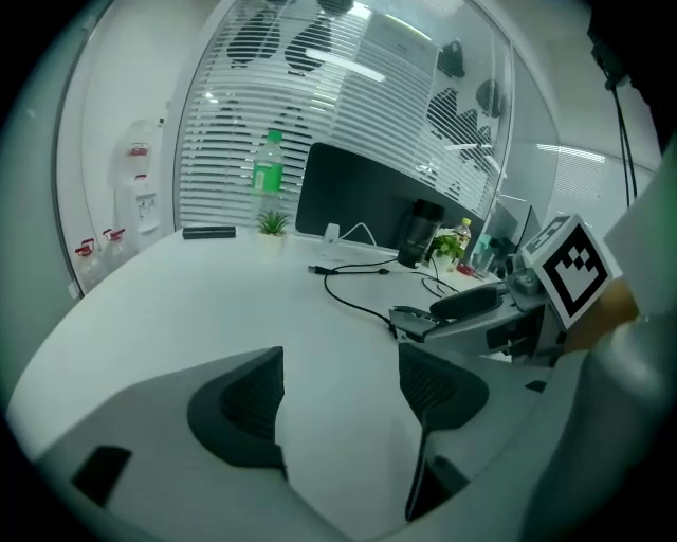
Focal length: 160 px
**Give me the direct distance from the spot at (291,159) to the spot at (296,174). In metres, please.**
0.044 m

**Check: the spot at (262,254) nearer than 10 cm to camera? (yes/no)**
no

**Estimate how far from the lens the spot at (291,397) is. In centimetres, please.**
10.0 cm

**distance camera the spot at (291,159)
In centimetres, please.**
36.6 cm

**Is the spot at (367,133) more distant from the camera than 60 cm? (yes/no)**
no

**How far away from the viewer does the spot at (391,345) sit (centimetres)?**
17.1 cm

